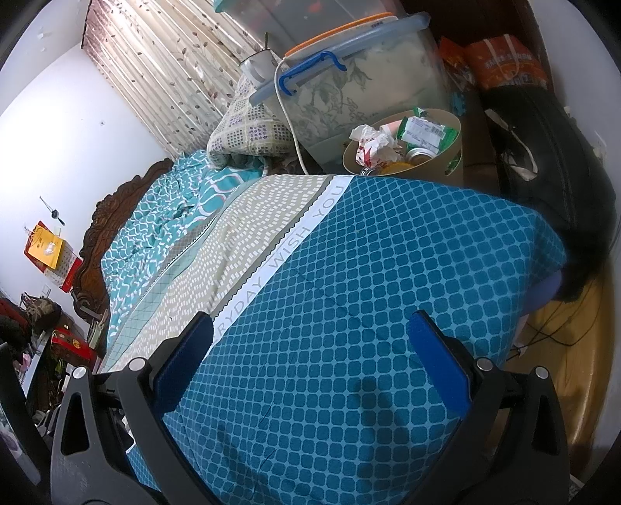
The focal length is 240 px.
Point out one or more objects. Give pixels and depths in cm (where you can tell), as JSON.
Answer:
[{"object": "clear storage box", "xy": [369, 78]}, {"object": "round tan trash bin", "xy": [452, 154], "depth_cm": 27.5}, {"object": "green wrapper", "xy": [425, 130], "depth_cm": 32.4}, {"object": "black bag", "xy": [551, 163]}]

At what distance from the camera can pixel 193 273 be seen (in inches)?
18.48

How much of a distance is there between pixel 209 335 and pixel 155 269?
909mm

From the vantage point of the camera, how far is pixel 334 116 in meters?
0.49

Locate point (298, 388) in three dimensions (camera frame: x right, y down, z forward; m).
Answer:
(-0.009, 0.115, 0.175)

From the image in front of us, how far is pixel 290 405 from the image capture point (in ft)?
0.55

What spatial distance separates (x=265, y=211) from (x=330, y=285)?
0.26m

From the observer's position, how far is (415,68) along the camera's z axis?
31.7 cm

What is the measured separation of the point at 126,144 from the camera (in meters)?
1.76

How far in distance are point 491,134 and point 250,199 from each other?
0.71 metres

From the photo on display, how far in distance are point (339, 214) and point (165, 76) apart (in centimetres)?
199.3

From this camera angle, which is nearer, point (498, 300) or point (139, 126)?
point (498, 300)

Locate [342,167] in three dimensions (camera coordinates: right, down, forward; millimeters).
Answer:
(92, -232, 643)

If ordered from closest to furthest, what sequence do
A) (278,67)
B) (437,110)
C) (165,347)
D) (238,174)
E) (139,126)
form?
(165,347)
(437,110)
(278,67)
(238,174)
(139,126)

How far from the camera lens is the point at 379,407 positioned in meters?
0.13

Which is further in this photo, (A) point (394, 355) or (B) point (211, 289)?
(B) point (211, 289)

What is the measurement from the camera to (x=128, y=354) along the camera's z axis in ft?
1.46

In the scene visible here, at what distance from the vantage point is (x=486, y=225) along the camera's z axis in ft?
0.52
